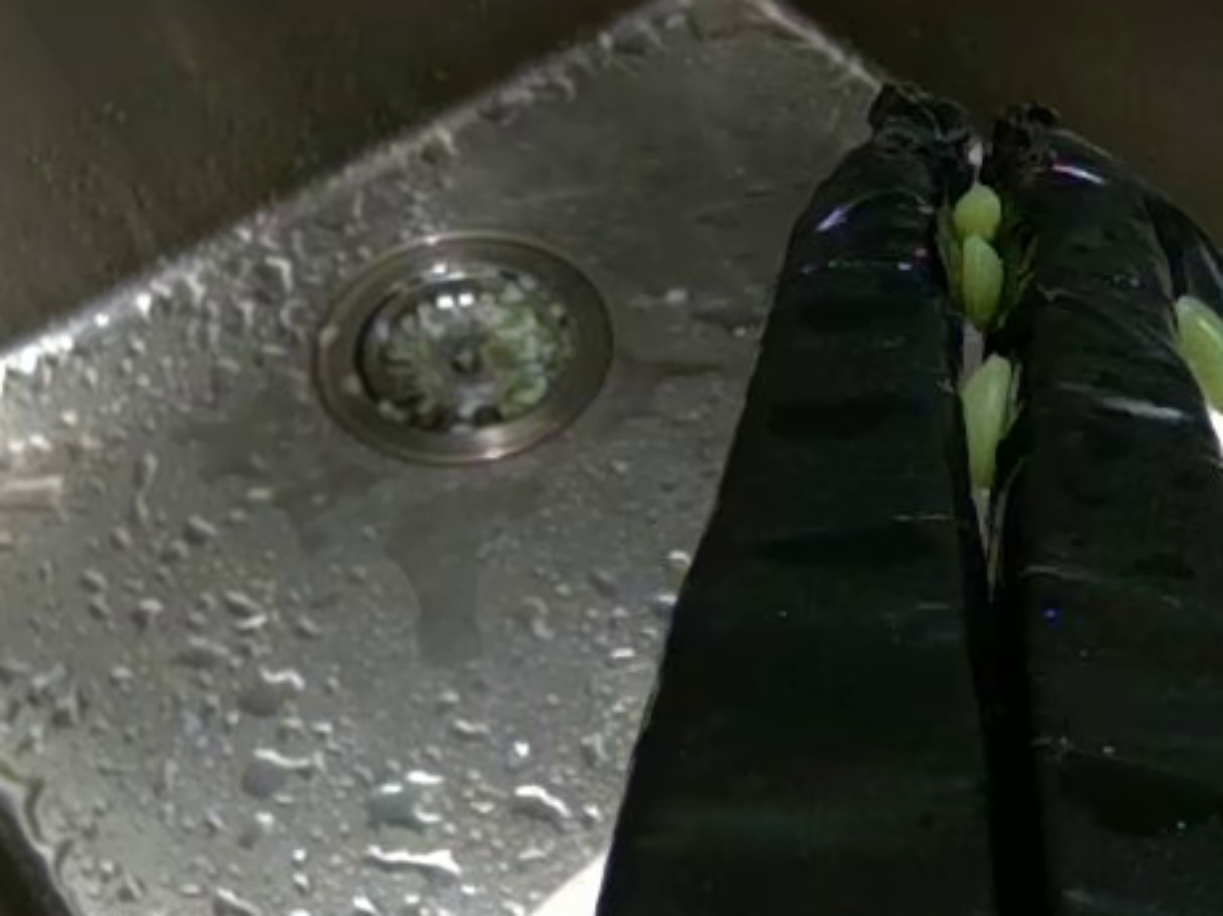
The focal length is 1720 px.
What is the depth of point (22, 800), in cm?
53.5
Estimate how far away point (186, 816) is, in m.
0.536
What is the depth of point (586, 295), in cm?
68.9
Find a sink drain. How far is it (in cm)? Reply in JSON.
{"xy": [461, 348], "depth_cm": 66.7}
